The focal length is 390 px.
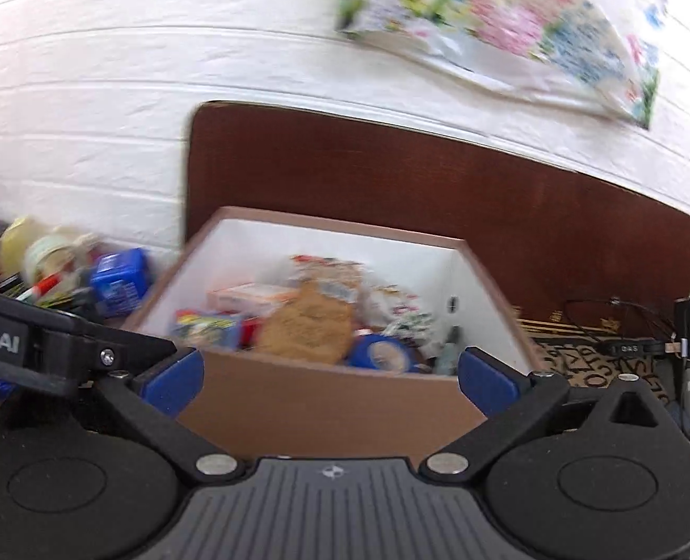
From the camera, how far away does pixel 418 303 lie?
1.352 feet

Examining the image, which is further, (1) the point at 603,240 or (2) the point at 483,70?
(1) the point at 603,240

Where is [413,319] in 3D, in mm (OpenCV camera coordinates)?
(68, 39, 389)

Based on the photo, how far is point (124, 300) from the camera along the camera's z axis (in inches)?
14.59

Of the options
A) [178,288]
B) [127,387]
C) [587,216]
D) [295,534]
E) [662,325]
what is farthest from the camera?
[662,325]

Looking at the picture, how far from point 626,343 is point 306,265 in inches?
17.37

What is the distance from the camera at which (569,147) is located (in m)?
0.46

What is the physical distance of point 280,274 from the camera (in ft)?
1.63

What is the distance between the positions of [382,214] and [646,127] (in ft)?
1.32

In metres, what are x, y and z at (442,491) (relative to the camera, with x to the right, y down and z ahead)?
(0.015, 0.033, 0.053)

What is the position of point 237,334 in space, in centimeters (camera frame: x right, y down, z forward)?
(-9.1, 4.7, 32.8)

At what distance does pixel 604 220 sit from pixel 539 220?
0.12 meters

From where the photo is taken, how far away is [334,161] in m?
0.45

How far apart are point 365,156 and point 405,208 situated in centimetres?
8.1

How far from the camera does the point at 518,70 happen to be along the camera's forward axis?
391 millimetres

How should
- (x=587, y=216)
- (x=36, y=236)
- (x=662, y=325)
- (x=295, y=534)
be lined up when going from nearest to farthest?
1. (x=295, y=534)
2. (x=36, y=236)
3. (x=587, y=216)
4. (x=662, y=325)

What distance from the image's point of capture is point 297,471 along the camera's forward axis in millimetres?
57

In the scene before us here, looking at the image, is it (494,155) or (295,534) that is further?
(494,155)

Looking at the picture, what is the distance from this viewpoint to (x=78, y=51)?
389 millimetres

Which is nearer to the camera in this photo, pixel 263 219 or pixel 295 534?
pixel 295 534

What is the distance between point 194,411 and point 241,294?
0.19 m

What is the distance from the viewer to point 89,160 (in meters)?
0.46

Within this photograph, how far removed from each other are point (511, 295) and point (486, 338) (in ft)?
0.59
